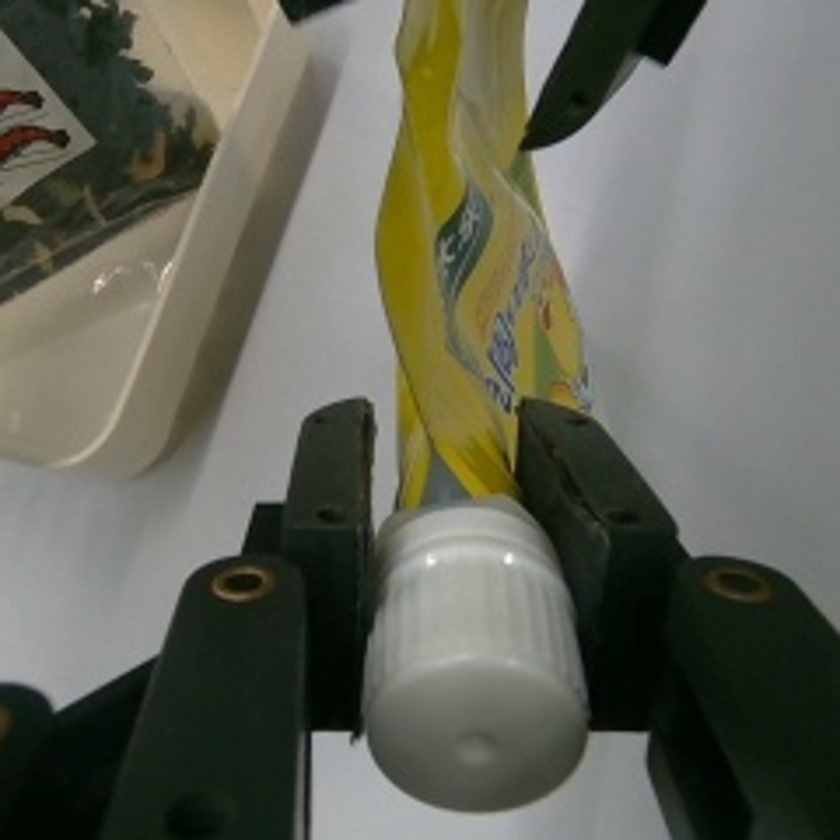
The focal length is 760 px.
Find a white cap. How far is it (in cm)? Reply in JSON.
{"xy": [470, 645], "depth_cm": 7.2}
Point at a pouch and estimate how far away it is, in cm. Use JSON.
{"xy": [481, 334], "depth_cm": 10.6}
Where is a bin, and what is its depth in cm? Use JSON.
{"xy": [131, 390], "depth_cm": 25.5}
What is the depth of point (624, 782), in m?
0.234
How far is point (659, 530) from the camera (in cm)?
7.5
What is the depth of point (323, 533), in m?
0.079
